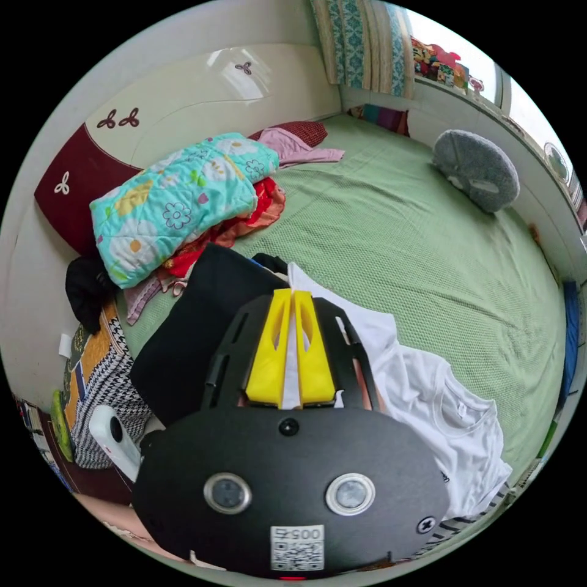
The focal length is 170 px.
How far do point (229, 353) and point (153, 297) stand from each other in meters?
0.535

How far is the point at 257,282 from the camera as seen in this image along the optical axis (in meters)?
0.224

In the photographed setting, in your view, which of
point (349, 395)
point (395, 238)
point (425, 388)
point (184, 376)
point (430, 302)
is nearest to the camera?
point (349, 395)

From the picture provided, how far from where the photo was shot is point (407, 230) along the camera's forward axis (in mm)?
389

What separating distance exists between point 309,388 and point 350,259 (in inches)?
14.16

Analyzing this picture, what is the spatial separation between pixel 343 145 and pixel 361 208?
48.6 centimetres

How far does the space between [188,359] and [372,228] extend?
48.5cm

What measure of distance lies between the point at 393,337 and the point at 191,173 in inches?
21.86

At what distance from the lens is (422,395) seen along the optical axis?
0.775ft

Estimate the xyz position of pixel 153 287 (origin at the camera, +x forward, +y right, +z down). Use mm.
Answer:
(400, -423, -28)

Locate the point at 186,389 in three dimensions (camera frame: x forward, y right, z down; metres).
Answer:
(0.192, -0.158, 0.132)

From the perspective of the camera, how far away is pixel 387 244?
1.245 ft

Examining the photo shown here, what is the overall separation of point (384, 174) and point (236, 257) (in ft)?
2.089

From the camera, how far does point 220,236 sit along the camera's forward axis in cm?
43.5

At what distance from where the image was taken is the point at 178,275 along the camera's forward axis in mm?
402

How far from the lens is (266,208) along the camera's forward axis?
0.484 m

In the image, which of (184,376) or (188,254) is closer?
(184,376)

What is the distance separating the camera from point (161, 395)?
0.634 feet

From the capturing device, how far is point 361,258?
37.2 cm

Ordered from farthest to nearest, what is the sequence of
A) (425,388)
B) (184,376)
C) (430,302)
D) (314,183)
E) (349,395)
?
1. (314,183)
2. (430,302)
3. (425,388)
4. (184,376)
5. (349,395)

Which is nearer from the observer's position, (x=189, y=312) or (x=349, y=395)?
(x=349, y=395)

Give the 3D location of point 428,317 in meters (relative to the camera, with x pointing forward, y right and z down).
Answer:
(0.297, 0.282, 0.045)
